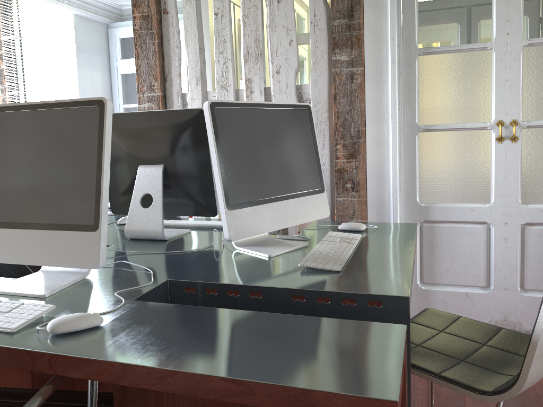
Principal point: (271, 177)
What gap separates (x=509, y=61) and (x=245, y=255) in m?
1.79

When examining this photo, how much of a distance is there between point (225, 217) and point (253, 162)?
21 cm

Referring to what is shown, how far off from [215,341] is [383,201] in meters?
1.90

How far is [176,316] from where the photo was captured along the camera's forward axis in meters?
1.00

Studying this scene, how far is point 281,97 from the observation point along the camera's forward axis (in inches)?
110

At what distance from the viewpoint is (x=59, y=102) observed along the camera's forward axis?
46.7 inches

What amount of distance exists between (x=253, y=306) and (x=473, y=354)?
681 millimetres

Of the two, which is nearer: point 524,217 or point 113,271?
point 113,271

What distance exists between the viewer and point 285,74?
2.77 meters

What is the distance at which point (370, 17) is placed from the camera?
8.34 feet

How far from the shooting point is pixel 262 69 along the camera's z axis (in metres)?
2.81

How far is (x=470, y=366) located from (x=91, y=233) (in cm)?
106

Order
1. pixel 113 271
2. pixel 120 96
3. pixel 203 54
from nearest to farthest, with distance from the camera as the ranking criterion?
1. pixel 113 271
2. pixel 203 54
3. pixel 120 96

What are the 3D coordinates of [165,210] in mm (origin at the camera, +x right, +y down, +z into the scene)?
(-421, 132, 1857)

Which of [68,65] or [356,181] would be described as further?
[68,65]

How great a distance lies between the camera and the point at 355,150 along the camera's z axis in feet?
8.66

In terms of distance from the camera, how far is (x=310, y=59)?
5.06m

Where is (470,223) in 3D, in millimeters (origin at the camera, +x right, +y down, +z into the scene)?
(1076, 253, 2545)

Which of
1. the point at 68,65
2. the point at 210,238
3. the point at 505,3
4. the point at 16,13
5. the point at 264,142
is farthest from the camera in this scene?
the point at 68,65

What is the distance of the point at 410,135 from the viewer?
8.47ft

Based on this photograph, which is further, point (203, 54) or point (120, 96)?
point (120, 96)

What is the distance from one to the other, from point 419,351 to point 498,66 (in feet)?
5.46

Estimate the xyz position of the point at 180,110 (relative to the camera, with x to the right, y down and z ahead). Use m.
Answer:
(-0.33, -0.25, 1.72)
